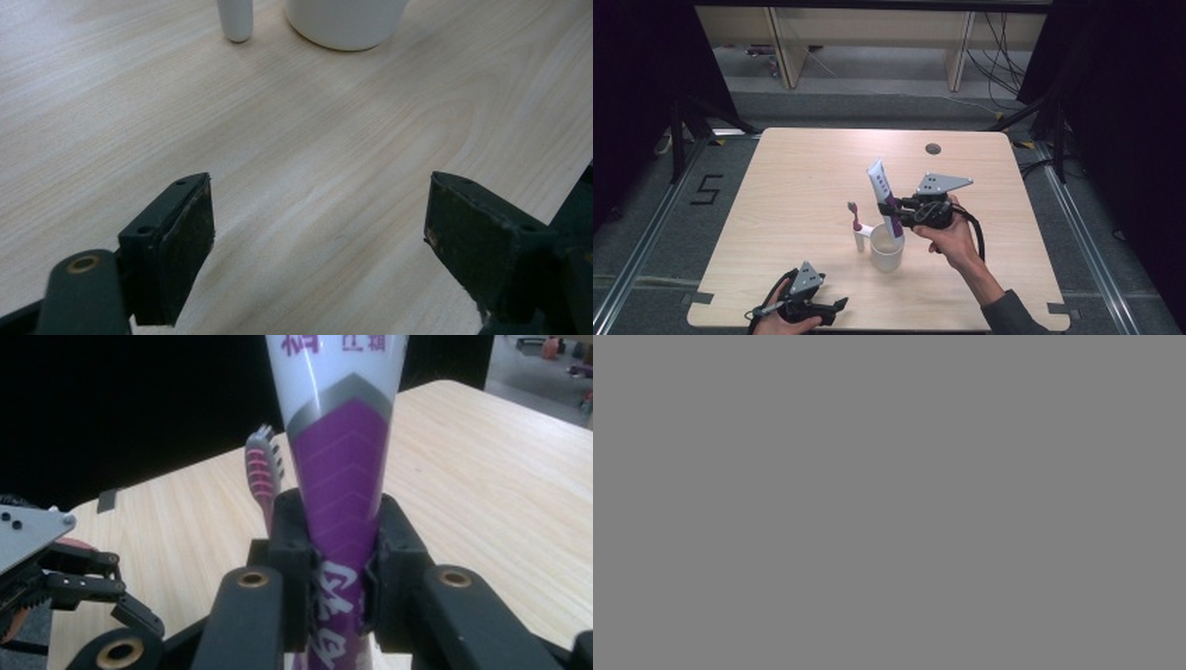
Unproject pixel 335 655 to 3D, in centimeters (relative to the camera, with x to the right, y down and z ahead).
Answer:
(0.8, 3.3, 8.3)

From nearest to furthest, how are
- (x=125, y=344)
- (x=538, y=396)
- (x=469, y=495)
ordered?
(x=469, y=495) → (x=125, y=344) → (x=538, y=396)

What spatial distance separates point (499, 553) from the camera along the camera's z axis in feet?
1.05

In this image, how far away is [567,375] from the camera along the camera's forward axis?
2130 millimetres

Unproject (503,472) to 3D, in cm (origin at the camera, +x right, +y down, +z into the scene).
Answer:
(22.0, -3.2, 39.9)

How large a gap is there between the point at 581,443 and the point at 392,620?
0.47 m

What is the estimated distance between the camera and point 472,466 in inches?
16.43

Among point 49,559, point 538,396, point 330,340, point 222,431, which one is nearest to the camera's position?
point 330,340

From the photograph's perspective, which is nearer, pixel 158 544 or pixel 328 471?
pixel 328 471

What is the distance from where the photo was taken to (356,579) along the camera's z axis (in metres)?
0.08

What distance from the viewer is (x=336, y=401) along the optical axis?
6.9 centimetres

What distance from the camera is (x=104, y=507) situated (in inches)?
17.86

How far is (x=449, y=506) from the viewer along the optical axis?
1.219ft

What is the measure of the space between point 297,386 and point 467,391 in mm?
574

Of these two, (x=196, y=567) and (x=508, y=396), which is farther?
(x=508, y=396)

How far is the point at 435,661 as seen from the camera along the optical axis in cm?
6.6

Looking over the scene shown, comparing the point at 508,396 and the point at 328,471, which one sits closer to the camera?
the point at 328,471

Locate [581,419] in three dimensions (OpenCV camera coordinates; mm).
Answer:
(1337, -391, 1746)

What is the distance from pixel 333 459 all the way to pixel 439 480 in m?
0.36

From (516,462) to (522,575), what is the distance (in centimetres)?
16.4

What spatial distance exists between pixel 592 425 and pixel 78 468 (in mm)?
1909

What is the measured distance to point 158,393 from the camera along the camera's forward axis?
28.91 inches

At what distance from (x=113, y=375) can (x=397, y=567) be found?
0.76 m
